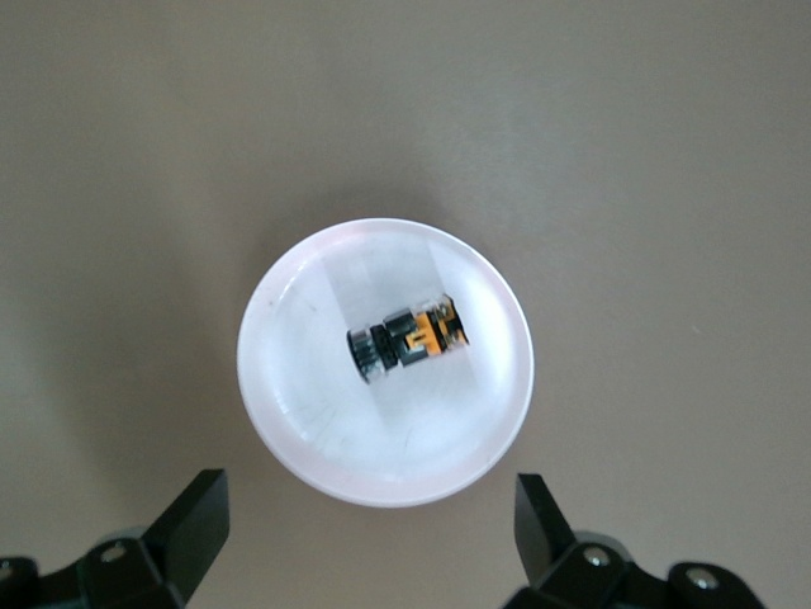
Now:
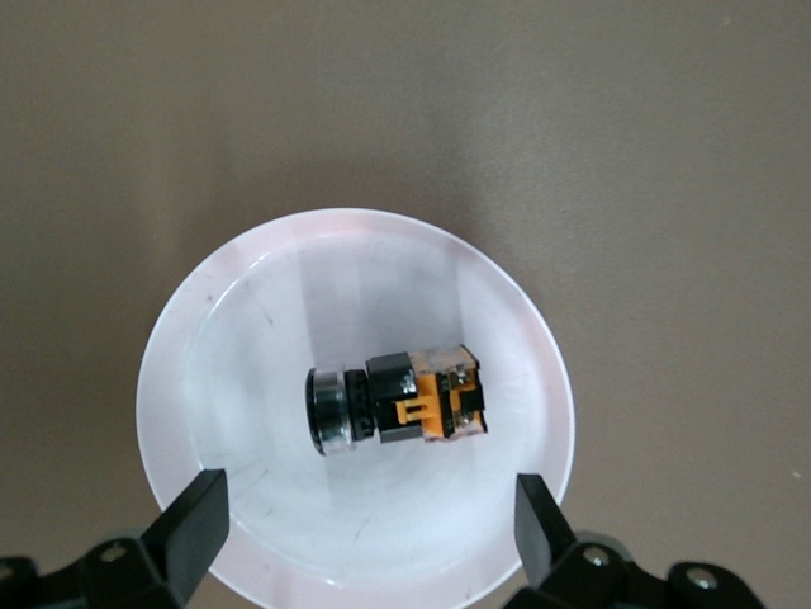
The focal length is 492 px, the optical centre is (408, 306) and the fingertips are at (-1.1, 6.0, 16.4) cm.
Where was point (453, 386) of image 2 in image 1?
[439, 318]
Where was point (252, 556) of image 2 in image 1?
[339, 475]
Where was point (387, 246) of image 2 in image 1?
[379, 241]
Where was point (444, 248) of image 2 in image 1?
[417, 233]
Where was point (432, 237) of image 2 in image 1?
[408, 228]
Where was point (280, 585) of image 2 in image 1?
[362, 490]
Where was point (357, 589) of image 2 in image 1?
[414, 480]
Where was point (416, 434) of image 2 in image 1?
[424, 355]
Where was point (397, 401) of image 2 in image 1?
[406, 335]
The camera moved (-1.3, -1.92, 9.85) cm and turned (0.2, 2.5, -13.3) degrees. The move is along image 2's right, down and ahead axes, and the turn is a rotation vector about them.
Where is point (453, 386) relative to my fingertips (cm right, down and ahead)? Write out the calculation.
Match in image 1: (439, 318)
Lens distortion: small
Corrected for the turn = (439, 318) rotated by (-0.2, -2.5, 13.3) degrees = (414, 324)
Shift in y = 324 - 386 = -62 px
Pixels from centre = 324 - 306 = 18 px
Depth = (focal length * move down - pixels from centre * move ahead) / shift = (492 * (-1.92) - 18 * 9.85) / (-62) = (-944.64 - 177.3) / (-62) = -1121.94 / (-62) = 18.1 cm
Right of the camera = (x - centre x) * depth / focal length = (453 - 408) * 18.1 / 492 = 1.7 cm
Down from the camera = (y - centre y) * depth / focal length = (386 - 306) * 18.1 / 492 = 2.9 cm
From the fingertips = (right, down, depth) - fingertips = (1.7, 2.9, 18.1) - (-1.1, 6.0, 16.4) = (2.8, -3.1, 1.7) cm
Between the fingers? no
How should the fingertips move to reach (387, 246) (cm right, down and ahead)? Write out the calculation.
Match in image 1: (379, 241)
Lens distortion: small
Corrected for the turn = (379, 241) rotated by (-0.2, -2.5, 13.3) degrees = (373, 235)
Shift in x = 373 - 387 = -14 px
Pixels from centre = 373 - 408 = -35 px
Depth = (focal length * move right - pixels from centre * move ahead) / shift = (492 * (-1.3) - (-35) * 9.85) / (-14) = (-639.6 - (-344.75)) / (-14) = -294.85 / (-14) = 21.1 cm
Right of the camera = (x - centre x) * depth / focal length = (387 - 408) * 21.1 / 492 = -0.9 cm
Down from the camera = (y - centre y) * depth / focal length = (246 - 306) * 21.1 / 492 = -2.6 cm
From the fingertips = (right, down, depth) - fingertips = (-0.9, -2.6, 21.1) - (-1.1, 6.0, 16.4) = (0.2, -8.6, 4.7) cm
Between the fingers? no
